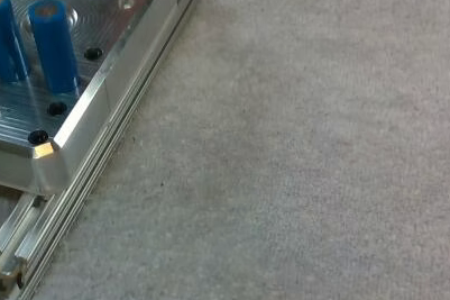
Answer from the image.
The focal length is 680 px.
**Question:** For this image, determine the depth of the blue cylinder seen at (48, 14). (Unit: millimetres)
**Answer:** It's about 336 millimetres away.

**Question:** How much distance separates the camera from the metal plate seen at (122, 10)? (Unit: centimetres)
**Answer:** 40.7 centimetres or so.

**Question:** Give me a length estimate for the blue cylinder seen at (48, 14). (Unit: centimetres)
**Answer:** I'd put the blue cylinder seen at (48, 14) at 4.9 centimetres.

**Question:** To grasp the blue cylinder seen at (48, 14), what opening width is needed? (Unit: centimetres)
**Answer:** Around 1.7 centimetres, I'd say.

